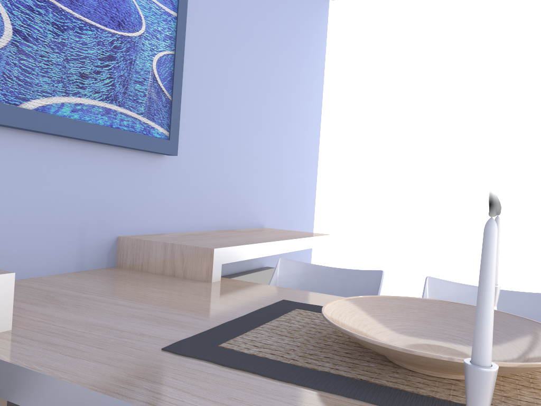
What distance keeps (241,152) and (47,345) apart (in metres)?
1.91

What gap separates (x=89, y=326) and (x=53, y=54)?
0.91m

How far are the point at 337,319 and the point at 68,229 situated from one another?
43.2 inches

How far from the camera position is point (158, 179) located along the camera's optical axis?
2.08m

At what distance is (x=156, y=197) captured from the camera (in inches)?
81.7

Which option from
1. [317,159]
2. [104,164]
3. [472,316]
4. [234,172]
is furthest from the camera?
[317,159]

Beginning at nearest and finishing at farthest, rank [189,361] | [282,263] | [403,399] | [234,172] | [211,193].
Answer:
[403,399]
[189,361]
[282,263]
[211,193]
[234,172]

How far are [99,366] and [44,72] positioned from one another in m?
1.02

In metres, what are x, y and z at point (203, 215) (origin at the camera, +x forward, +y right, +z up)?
(2.41, -0.34, -0.07)

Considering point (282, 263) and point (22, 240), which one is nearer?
point (22, 240)

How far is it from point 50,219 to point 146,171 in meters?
0.50

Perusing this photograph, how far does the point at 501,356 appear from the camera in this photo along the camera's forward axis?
0.96 metres

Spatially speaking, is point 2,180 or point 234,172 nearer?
point 2,180

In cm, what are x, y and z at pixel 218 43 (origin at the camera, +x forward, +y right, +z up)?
(243, -27, 83)

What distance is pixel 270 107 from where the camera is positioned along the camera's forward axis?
9.87 feet

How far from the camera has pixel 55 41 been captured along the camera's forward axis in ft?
4.90

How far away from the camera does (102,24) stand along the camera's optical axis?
166 cm

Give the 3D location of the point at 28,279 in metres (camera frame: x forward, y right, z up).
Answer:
(1.51, -0.78, -0.25)

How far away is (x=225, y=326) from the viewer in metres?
1.12

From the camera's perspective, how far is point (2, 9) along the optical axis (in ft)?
4.37

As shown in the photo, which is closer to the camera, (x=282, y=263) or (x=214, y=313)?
(x=214, y=313)

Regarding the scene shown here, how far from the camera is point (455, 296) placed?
5.51ft

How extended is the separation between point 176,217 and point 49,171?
73 cm
